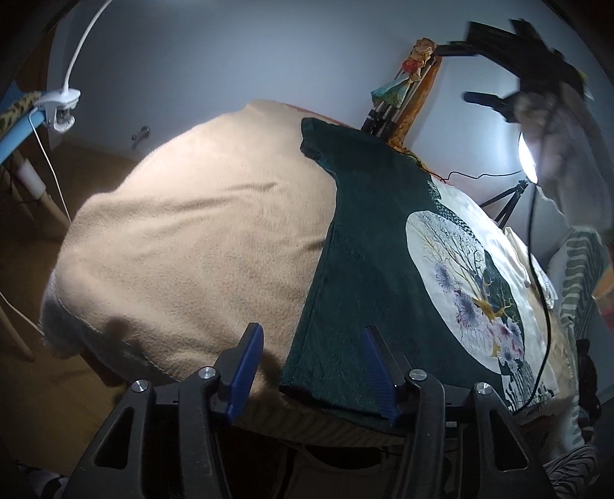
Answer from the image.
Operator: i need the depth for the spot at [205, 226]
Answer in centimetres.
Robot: approximately 15.8 cm
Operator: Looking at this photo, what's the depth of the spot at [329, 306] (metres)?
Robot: approximately 0.150 m
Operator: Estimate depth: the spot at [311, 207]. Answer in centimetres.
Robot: approximately 21.5 cm
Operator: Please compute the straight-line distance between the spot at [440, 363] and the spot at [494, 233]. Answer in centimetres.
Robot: approximately 49.1 cm
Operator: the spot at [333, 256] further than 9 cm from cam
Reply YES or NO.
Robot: YES
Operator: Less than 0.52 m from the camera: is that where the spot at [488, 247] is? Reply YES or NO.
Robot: YES
